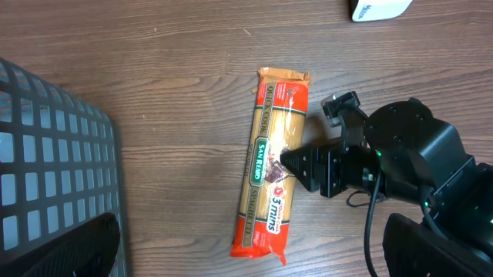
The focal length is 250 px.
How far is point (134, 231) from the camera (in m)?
0.442
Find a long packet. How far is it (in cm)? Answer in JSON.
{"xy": [281, 105], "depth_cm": 40.8}
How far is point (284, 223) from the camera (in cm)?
39.6
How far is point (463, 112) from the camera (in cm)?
42.5
